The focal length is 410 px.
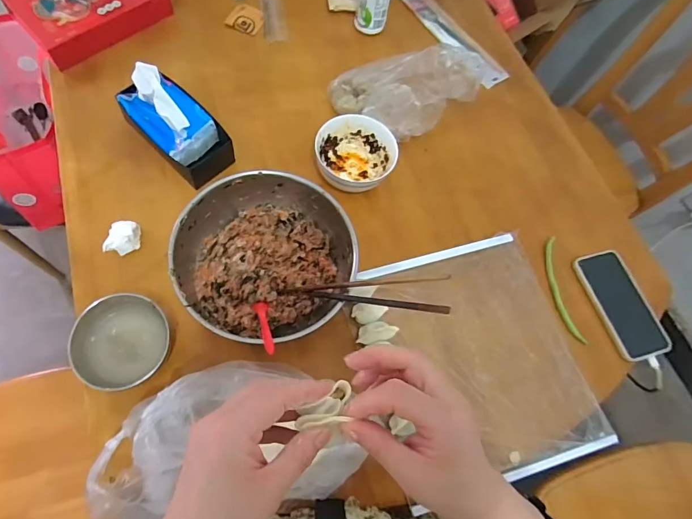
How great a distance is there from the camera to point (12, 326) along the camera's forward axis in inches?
45.35

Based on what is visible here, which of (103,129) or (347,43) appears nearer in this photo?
(103,129)

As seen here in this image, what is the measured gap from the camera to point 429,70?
0.680 meters

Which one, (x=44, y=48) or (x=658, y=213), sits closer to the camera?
(x=44, y=48)

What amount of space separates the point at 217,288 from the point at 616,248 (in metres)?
0.638

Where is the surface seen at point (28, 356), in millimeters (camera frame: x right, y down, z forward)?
(-971, 296, 1132)

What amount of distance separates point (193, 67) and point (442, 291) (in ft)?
1.885

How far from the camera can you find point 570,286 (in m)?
0.667

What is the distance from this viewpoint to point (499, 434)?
561mm

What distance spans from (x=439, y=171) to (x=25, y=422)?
0.908 meters

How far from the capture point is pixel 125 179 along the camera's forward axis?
0.613 m

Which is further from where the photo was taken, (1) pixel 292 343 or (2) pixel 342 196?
(2) pixel 342 196

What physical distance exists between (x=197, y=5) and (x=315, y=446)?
85.9 cm

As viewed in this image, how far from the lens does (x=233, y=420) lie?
22.8 cm

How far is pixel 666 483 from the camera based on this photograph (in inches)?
37.84

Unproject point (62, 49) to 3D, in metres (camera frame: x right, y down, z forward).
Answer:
(-0.482, -0.357, 0.650)

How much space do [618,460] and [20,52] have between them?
5.451ft

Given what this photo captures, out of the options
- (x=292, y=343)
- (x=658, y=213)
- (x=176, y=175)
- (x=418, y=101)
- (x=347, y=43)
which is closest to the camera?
(x=292, y=343)

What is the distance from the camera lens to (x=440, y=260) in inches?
25.09

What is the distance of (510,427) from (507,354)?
0.317 feet

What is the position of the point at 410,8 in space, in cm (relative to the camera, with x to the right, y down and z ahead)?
(12.2, -50.2, 85.5)

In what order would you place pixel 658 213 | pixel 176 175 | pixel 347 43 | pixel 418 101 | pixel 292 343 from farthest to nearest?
pixel 658 213 → pixel 347 43 → pixel 418 101 → pixel 176 175 → pixel 292 343

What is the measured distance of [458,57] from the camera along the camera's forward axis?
0.681 metres
